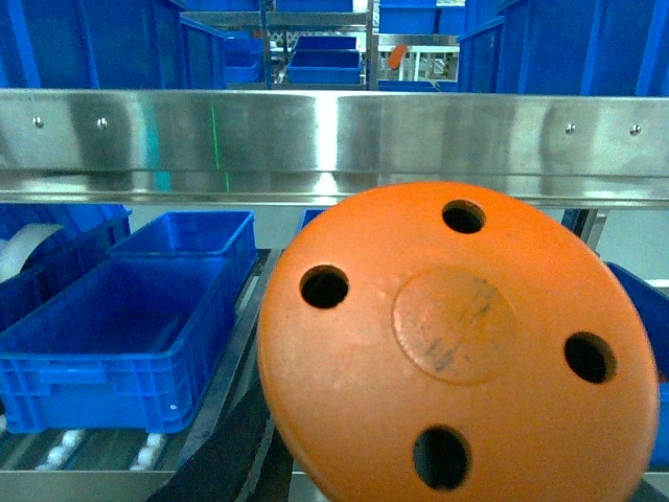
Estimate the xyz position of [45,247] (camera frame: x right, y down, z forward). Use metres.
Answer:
(-0.759, -0.034, 1.065)

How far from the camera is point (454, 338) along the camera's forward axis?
76mm

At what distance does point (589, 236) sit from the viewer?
0.993m

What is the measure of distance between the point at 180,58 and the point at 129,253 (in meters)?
0.526

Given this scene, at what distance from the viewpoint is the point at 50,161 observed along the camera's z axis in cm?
37.4

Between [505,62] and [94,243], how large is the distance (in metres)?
1.185

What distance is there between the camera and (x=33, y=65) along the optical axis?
1.268 feet

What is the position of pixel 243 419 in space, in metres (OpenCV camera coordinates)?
(-0.019, 0.030, 0.080)

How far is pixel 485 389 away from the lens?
0.236 feet

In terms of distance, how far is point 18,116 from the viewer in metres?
0.357

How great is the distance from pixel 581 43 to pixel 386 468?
0.569 m

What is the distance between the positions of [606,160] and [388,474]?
401mm

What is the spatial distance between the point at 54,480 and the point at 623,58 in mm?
919

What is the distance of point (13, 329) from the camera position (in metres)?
0.717

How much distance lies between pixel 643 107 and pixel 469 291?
38.4 centimetres

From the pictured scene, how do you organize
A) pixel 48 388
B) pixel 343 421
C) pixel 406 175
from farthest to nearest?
pixel 48 388 > pixel 406 175 > pixel 343 421

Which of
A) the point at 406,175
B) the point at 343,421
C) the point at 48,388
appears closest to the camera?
the point at 343,421

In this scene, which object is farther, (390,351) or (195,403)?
(195,403)

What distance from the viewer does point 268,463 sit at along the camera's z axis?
7.8cm

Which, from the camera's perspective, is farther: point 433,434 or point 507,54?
point 507,54

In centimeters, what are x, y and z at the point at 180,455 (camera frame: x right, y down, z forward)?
(-25.8, 31.0, 66.3)

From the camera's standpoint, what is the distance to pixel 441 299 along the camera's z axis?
0.079m

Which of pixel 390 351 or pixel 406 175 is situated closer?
pixel 390 351
